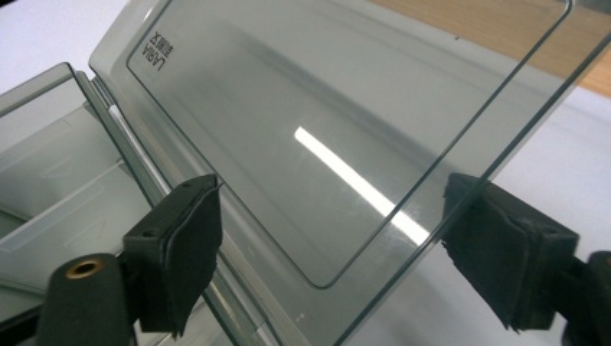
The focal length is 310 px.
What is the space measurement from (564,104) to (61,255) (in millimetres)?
232

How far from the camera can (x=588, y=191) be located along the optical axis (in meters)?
0.126

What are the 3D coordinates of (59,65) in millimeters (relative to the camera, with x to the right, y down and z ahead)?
(-134, -59, 170)

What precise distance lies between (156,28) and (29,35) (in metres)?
0.143

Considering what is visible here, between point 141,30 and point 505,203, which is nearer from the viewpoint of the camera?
point 505,203

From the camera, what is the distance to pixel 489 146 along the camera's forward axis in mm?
144

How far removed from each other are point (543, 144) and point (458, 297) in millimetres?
83

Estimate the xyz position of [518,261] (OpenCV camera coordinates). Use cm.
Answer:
(4.3, 1.8, 6.3)

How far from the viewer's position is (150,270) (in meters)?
0.062

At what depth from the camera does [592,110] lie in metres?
0.147

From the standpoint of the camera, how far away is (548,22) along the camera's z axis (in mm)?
211

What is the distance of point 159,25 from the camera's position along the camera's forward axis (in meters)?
0.257

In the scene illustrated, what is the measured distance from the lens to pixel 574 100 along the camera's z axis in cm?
15.2

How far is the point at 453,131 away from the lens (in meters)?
0.153

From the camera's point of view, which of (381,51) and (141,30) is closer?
(381,51)

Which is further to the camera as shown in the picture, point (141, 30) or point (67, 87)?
point (141, 30)

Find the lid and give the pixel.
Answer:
(324, 108)

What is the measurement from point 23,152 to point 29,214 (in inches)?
1.45
